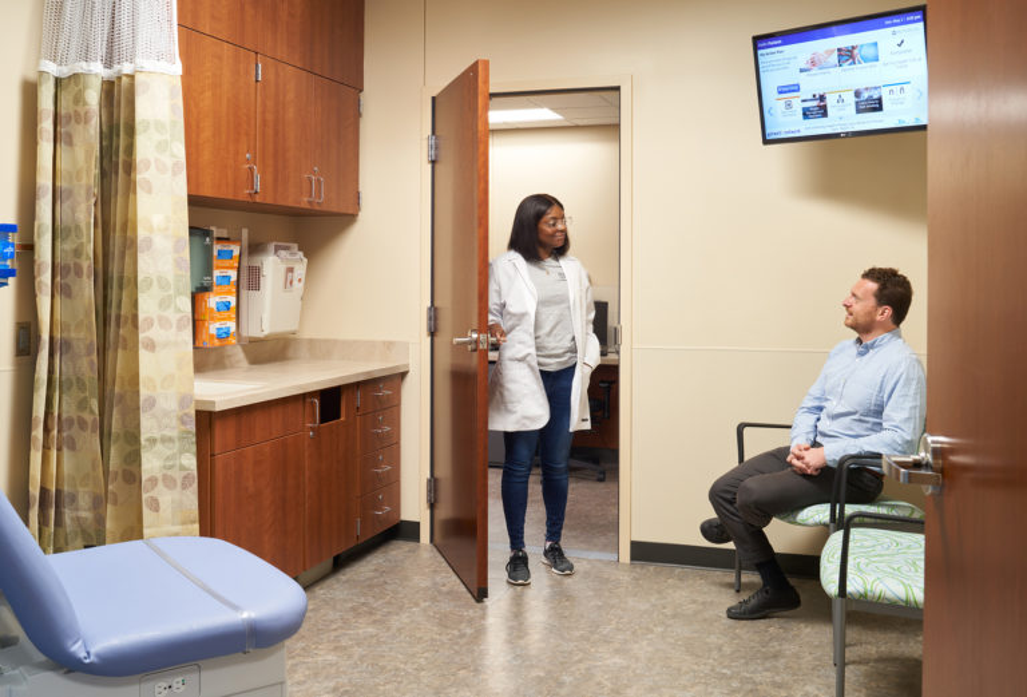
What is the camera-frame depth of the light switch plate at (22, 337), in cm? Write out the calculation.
Edge pixels: (23, 321), (23, 356)
Real span across the line of sight ≈ 10.8 cm
Apparent span = 356 − 321 = 35 px
Focal length ≈ 930 px
Distance = focal length × real span ÷ apparent span = 930 × 10.8 ÷ 35 = 287.0 cm
